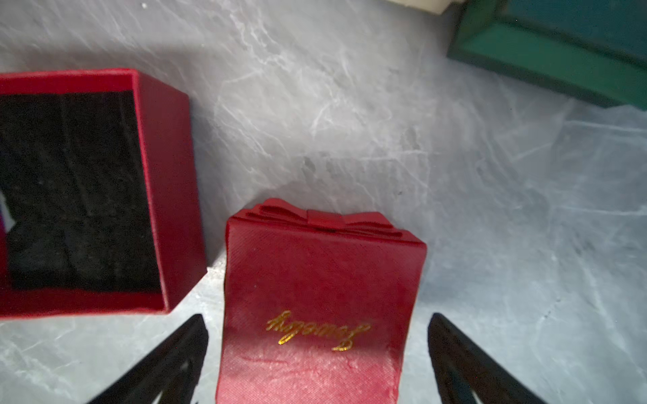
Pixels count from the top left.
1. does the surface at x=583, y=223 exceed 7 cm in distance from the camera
Yes
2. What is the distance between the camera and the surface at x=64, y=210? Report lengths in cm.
Maybe 9.8 cm.
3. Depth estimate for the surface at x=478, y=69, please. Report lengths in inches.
4.1 in.
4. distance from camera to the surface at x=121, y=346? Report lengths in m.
Close to 0.123 m.
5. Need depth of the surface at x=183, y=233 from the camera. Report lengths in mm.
Looks like 97 mm.
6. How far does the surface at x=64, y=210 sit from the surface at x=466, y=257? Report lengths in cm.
About 19.1 cm apart.
